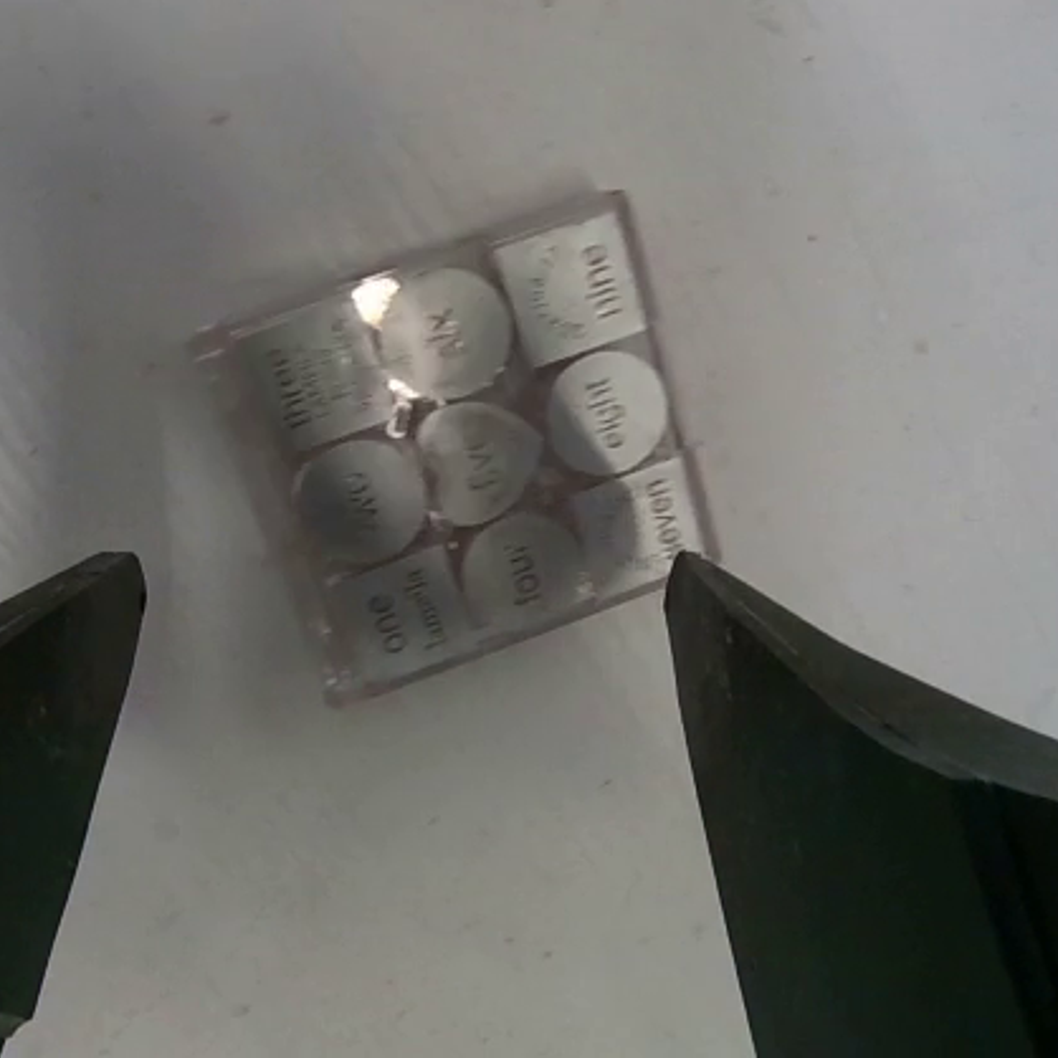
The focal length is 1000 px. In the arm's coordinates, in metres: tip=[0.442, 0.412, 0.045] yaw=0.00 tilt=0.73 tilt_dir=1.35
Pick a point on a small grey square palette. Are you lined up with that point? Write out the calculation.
Small grey square palette: at (456, 451)
Going straight down, the gripper lands at: (390, 554)
Error right in the picture ≈ 0.011 m
Error up in the picture ≈ 0.017 m
Picture right, in the arm's axes = (cos(yaw), sin(yaw)) = (cos(0.00), sin(0.00)) = (1.000, 0.000)
Picture up, in the arm's axes = (-sin(yaw), cos(yaw)) = (0.000, 1.000)
Move = error right × picture right + error up × picture up = 0.011 × (1.000, 0.000) + 0.017 × (0.000, 1.000) = (0.011, 0.017) m
Target = tip + move = (0.442, 0.412) + (0.011, 0.017) = (0.453, 0.429) m
Distance to move = √(0.011² + 0.017²) = 0.02025 m
Lined up (within 0.02 m)? 0.02025 ≥ 0.02, so no
